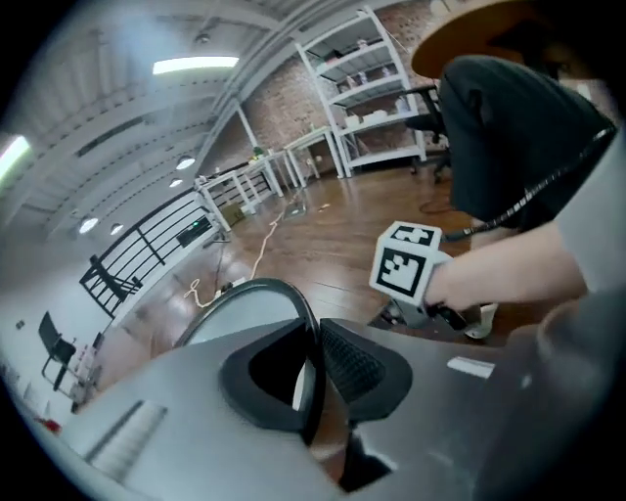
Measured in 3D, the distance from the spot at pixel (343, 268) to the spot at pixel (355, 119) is 1.92 m.
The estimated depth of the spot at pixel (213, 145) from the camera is 3.73 m.
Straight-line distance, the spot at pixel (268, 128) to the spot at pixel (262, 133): 0.22 m.
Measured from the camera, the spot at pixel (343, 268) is 0.57 m away.
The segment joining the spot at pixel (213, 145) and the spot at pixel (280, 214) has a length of 4.69 m.
